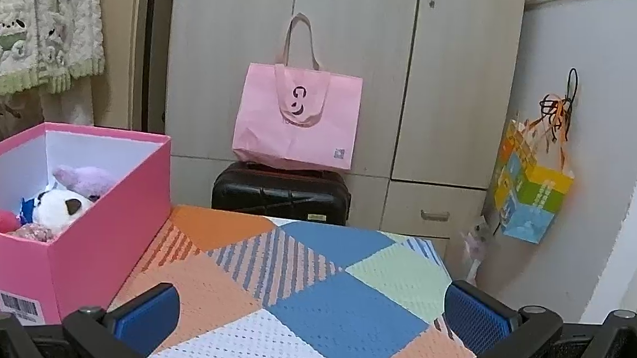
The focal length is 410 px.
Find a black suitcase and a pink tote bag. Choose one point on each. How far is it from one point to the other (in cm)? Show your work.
Black suitcase: pixel (281, 193), depth ≈ 105.3 cm
Pink tote bag: pixel (297, 118), depth ≈ 108.3 cm
Offset in the image plane ≈ 20.2 cm
Depth offset = 108.3 − 105.3 = 3.0 cm
Total distance = √(offset in the image plane² + depth offset²) = √(20.2² + 3.0²) = 20.4 cm
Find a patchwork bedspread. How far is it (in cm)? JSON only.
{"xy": [317, 307], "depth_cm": 40.8}
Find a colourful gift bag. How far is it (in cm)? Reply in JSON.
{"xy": [529, 196], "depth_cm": 84.4}
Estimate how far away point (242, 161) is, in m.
1.20
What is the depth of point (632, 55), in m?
0.61
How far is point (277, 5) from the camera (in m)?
1.08
